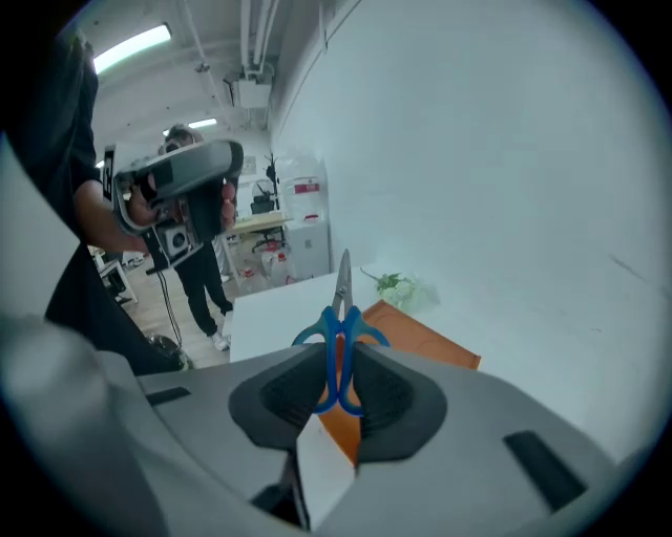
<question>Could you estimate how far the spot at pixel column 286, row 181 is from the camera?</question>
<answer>Roughly 86.9 cm</answer>
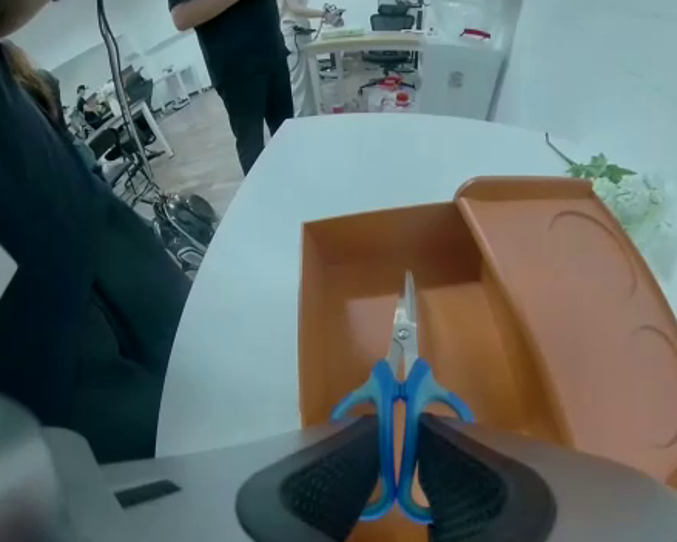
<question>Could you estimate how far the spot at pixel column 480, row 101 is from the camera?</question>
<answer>Roughly 62.5 cm</answer>
